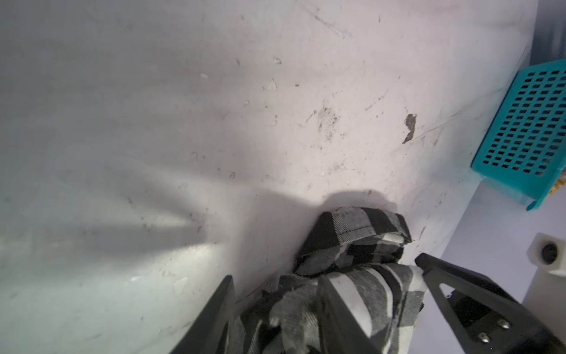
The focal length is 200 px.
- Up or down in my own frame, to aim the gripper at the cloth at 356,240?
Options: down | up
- down
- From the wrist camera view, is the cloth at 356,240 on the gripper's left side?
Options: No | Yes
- No
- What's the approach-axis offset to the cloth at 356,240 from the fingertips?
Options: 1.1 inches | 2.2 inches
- 2.2 inches
